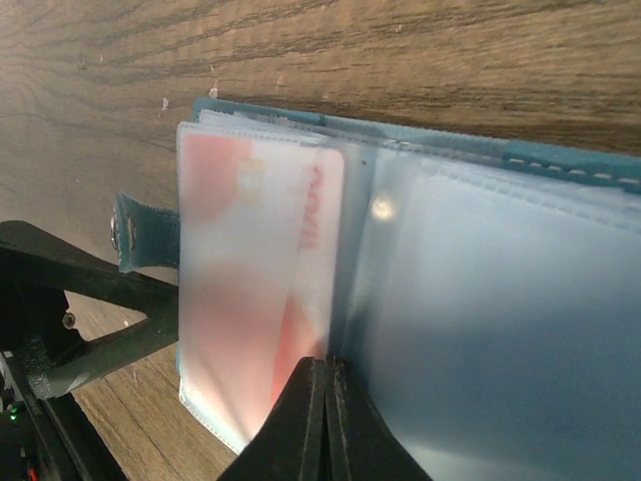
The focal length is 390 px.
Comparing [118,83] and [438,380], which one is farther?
[118,83]

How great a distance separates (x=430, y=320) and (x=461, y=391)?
15 mm

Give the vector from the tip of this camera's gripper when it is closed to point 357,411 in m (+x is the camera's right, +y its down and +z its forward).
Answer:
(0.005, -0.005, -0.029)

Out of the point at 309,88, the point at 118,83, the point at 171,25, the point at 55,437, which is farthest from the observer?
the point at 55,437

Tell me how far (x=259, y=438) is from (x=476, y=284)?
0.148 feet

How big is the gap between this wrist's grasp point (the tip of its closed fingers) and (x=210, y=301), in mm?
41

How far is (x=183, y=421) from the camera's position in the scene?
162mm

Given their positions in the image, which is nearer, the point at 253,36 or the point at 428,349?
the point at 428,349

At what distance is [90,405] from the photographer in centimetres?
24.5

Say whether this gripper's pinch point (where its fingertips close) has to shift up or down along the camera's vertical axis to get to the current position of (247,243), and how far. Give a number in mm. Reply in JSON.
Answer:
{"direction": "up", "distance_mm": 34}

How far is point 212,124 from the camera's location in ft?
0.346

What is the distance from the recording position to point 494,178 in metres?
0.068

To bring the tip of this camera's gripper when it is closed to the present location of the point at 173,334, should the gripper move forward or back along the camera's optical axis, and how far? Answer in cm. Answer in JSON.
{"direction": "forward", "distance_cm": 3.4}

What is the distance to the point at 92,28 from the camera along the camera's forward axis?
191mm

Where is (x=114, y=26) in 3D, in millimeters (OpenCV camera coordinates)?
(-92, -96, 174)

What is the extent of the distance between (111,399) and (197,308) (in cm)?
14.5

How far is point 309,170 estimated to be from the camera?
3.42 inches

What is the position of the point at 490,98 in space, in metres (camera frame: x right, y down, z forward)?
(0.031, -0.026, 0.071)

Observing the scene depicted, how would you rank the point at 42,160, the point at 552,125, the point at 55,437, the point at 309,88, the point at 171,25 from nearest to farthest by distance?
the point at 552,125 < the point at 309,88 < the point at 171,25 < the point at 42,160 < the point at 55,437

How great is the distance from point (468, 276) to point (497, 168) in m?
0.020

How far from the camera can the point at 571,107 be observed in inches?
2.45

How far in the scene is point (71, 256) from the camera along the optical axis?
0.129 metres

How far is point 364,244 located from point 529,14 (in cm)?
5.1

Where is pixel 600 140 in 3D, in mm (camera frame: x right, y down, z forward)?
(44, -15, 60)

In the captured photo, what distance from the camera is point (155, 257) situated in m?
0.121

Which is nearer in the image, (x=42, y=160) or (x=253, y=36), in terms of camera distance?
(x=253, y=36)

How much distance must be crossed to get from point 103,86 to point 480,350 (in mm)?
200
